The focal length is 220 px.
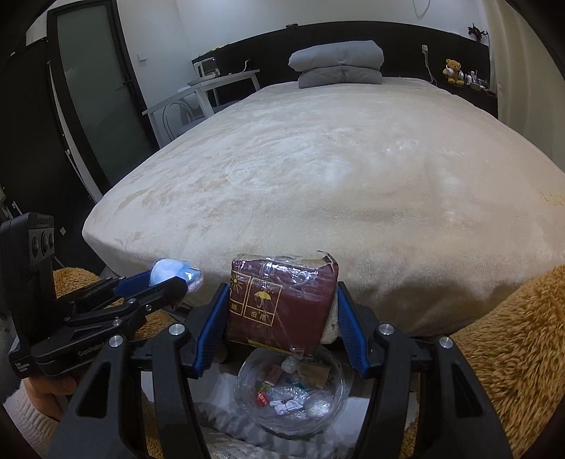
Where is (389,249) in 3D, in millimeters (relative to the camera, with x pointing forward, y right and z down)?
(216, 120, 16)

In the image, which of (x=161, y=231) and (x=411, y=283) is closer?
(x=411, y=283)

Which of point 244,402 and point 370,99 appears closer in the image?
point 244,402

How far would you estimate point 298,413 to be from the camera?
1.346 feet

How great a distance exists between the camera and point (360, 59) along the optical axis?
1035 millimetres

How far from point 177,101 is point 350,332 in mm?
2129

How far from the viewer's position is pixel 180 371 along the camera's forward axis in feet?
0.18

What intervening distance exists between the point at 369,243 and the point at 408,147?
0.798 feet

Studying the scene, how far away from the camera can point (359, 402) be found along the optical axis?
1.358ft

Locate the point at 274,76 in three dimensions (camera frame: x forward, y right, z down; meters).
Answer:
(1.649, -0.045, -1.487)

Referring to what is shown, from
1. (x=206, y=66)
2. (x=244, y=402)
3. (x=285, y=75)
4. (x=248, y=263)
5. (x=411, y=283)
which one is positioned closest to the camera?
(x=248, y=263)

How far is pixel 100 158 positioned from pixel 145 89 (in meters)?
0.71

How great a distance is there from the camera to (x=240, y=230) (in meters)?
0.29

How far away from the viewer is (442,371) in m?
0.05

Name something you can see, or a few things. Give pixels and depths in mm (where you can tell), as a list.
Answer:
- dark door (95, 88)
- clear-lined trash bin (290, 395)
- dark red wrapped packet (283, 304): 102 mm
- white desk (202, 91): 1057 mm

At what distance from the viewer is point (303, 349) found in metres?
0.10

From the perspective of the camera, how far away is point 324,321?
9.9 centimetres

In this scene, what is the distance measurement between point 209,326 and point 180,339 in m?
0.01
